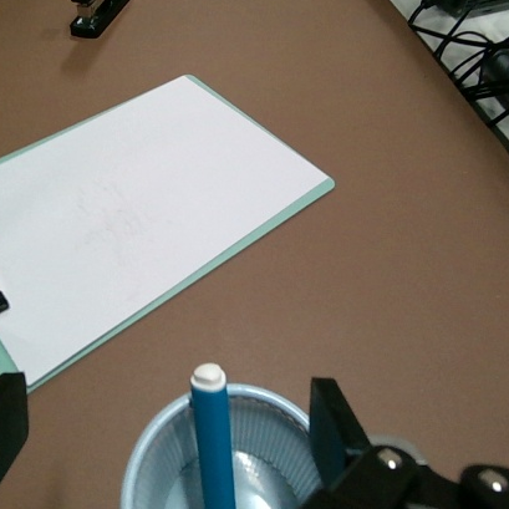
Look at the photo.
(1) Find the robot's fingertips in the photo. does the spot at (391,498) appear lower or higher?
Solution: lower
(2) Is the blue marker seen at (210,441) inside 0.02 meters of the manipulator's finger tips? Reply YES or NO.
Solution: NO
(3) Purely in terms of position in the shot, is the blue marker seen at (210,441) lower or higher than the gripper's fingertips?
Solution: lower
